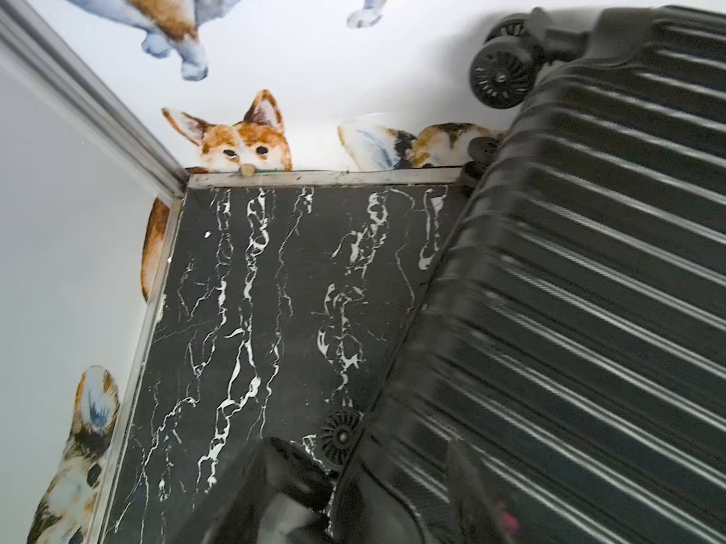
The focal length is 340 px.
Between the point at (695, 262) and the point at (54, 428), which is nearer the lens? the point at (695, 262)
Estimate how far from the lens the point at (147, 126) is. 43.1 cm
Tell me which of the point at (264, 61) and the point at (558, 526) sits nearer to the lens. the point at (558, 526)
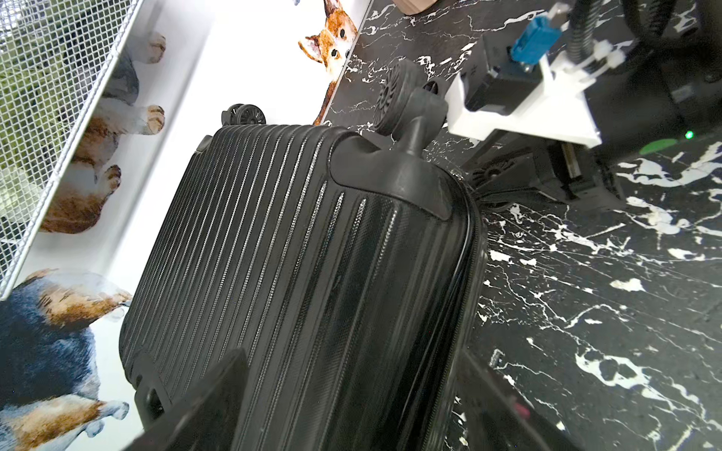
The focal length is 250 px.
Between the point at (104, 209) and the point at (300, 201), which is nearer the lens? the point at (300, 201)
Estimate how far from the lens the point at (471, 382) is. 8.5 cm
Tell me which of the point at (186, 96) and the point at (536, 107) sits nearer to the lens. the point at (536, 107)
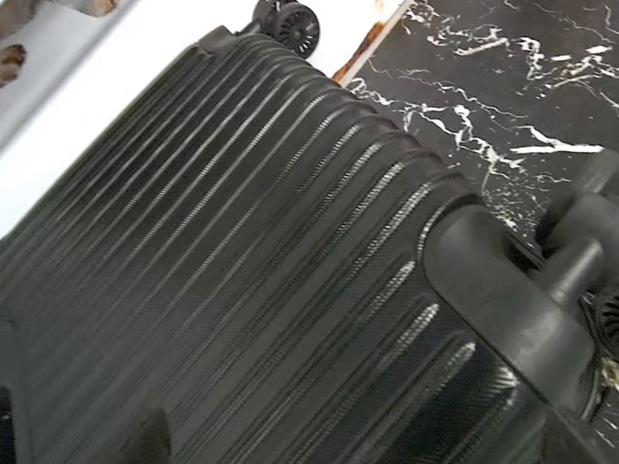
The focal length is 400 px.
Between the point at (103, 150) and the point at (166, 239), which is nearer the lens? the point at (166, 239)
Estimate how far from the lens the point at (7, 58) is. 40.5 cm
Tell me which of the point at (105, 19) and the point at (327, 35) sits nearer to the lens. the point at (105, 19)
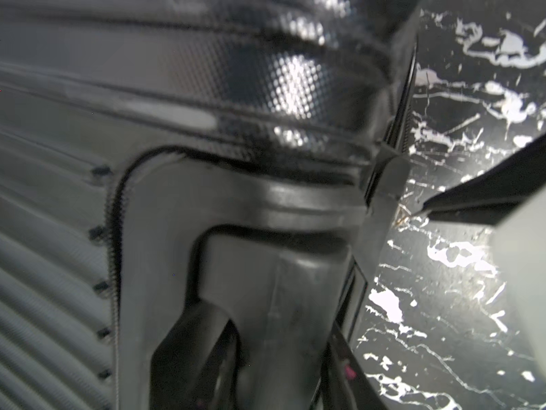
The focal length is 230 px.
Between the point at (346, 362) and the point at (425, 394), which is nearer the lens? the point at (346, 362)
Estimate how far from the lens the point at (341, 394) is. 6.4 cm
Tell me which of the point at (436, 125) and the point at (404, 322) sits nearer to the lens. the point at (436, 125)
